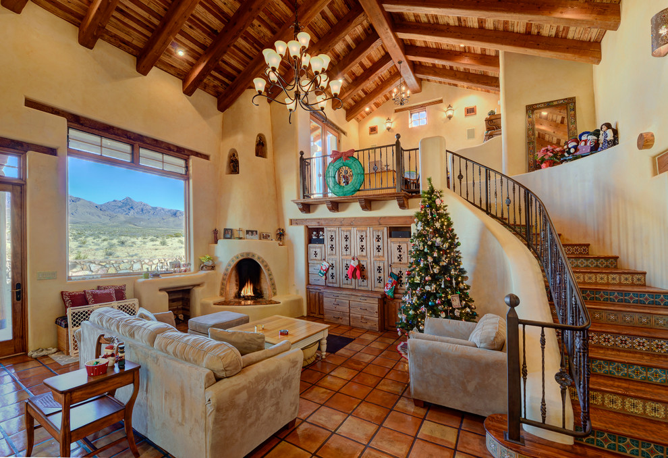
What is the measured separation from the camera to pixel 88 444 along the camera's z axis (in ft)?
8.19

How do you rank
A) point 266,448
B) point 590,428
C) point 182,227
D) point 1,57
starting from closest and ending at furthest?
1. point 590,428
2. point 266,448
3. point 1,57
4. point 182,227

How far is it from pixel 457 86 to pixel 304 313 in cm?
775

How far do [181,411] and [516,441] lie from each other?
256 cm

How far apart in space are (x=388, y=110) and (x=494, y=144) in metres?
4.05

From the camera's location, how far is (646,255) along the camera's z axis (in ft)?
10.7

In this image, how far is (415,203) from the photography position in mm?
5699

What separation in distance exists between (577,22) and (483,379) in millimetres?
4822

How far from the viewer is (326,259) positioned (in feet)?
21.6

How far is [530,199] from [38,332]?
289 inches

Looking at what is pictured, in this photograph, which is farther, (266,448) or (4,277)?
(4,277)

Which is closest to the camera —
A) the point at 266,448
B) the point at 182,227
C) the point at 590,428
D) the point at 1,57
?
the point at 590,428

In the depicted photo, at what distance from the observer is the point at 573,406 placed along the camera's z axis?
2.33 m

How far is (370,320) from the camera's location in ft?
19.1

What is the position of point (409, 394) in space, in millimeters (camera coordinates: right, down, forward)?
(883, 1928, 3369)

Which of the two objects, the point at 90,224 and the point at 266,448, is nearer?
the point at 266,448

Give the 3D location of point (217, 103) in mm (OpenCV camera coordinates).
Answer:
(-2836, -3066, 7055)

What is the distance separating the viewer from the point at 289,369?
2.65 metres

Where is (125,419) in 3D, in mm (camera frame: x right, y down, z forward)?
(-1671, 1525, 2316)

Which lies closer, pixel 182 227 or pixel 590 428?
pixel 590 428

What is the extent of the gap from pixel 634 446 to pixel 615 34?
5.09 meters

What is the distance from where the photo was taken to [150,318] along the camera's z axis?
353 cm

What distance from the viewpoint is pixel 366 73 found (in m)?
8.32
